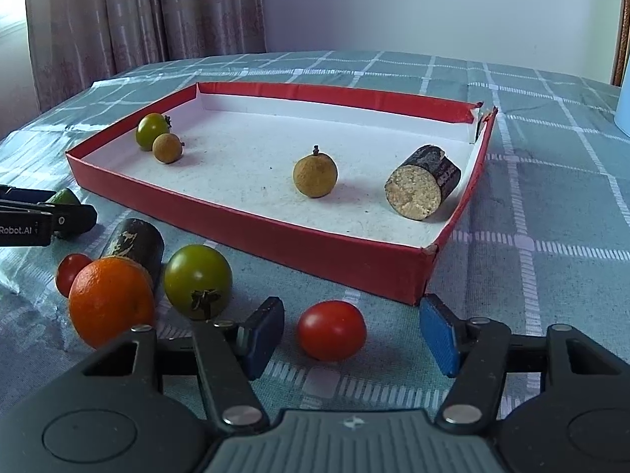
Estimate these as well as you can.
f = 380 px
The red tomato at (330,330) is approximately 27 mm in width.
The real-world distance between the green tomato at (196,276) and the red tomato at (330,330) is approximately 63 mm.
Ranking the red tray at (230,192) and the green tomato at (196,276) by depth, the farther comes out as the red tray.
